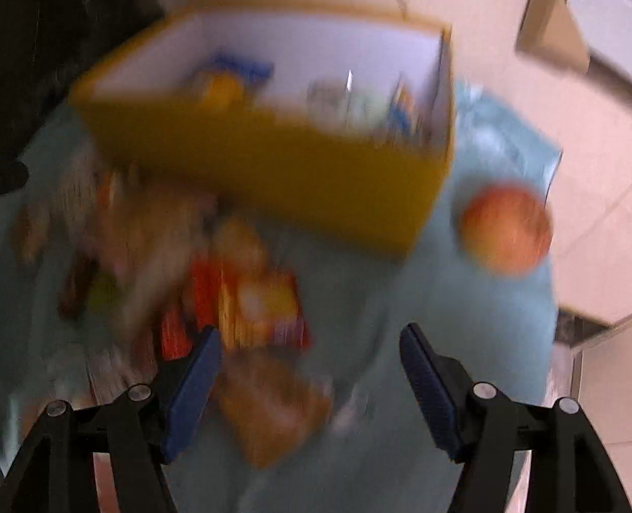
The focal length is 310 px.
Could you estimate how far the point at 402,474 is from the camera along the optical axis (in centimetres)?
17.2

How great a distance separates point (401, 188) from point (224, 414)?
7.44 inches

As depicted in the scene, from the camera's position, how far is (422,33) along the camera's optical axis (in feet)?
0.843

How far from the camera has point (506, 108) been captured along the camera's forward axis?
321 millimetres

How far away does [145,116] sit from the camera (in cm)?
19.1

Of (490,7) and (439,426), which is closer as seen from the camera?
(439,426)

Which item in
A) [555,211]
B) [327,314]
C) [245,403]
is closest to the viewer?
[245,403]

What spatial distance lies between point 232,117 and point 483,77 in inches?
14.59

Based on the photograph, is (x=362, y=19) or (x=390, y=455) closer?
(x=390, y=455)

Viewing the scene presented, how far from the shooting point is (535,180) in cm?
29.8

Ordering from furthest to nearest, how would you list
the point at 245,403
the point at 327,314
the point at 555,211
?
the point at 555,211
the point at 327,314
the point at 245,403

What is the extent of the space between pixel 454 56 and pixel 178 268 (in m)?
0.418

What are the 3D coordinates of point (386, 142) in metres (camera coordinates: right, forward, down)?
(0.037, 0.152, -0.059)

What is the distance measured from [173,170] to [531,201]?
294 mm

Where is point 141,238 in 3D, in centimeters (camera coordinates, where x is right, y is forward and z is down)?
(-12.3, 19.7, -1.2)

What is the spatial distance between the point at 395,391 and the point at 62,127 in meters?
0.554

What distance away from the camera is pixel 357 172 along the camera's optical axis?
178 mm

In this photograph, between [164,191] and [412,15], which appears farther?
[412,15]

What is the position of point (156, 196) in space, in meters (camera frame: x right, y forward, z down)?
(-0.131, 0.232, -0.049)

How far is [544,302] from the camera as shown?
226mm

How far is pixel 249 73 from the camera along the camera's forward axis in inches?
13.61

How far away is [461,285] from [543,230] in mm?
82

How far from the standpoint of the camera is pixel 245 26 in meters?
0.316
